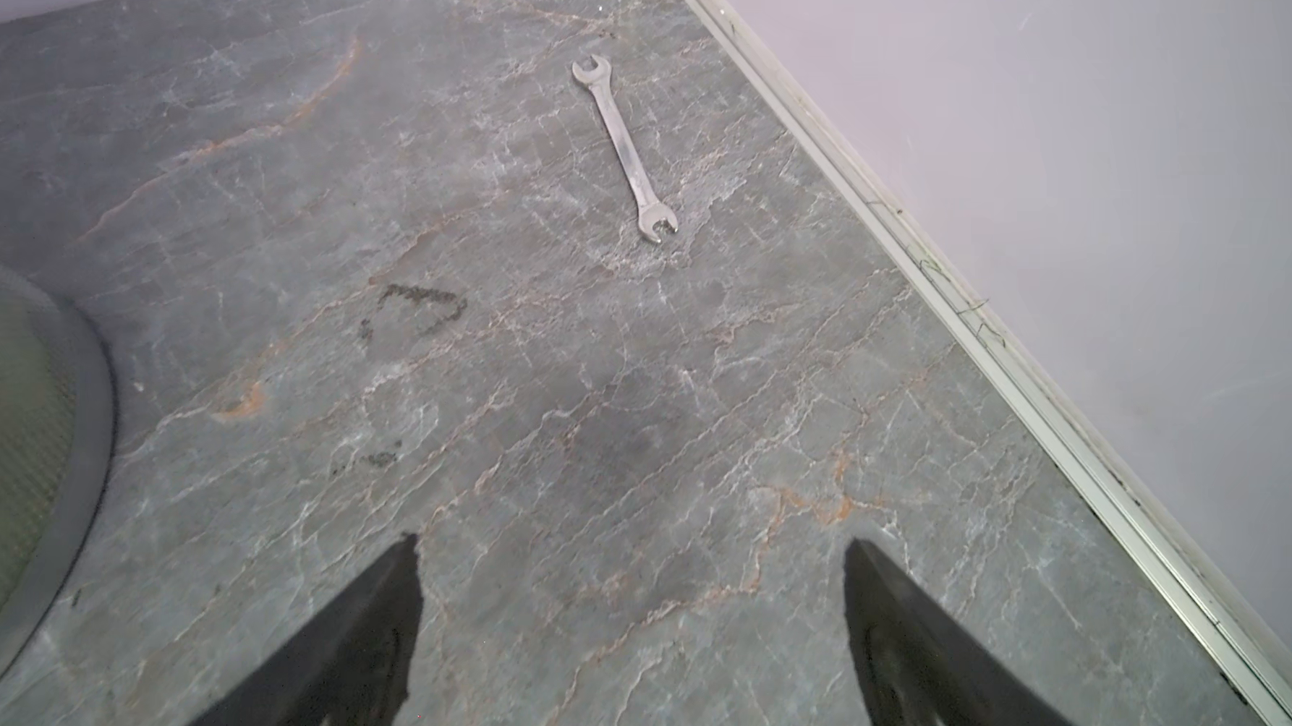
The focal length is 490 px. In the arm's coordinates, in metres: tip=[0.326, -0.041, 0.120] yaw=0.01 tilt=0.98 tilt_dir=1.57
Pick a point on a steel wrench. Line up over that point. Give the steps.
Steel wrench: at (624, 147)
Going straight down, the gripper lands at: (621, 578)
Gap right in the picture: about 0.001 m
Gap up in the picture: about 0.206 m
Picture right, in the arm's axes = (cos(yaw), sin(yaw)) = (cos(0.01), sin(0.01)) = (1.000, 0.010)
Picture up, in the arm's axes = (-sin(yaw), cos(yaw)) = (-0.010, 1.000)
Move = gap right * picture right + gap up * picture up = 0.001 * (1.000, 0.010) + 0.206 * (-0.010, 1.000) = (-0.001, 0.206) m
New position = tip + move = (0.326, -0.041) + (-0.001, 0.206) = (0.325, 0.165) m
Distance to move = sqrt((-0.001)^2 + 0.206^2) = 0.206 m
Lined up before moving (within 0.02 m)? 0.206 >= 0.02, so no
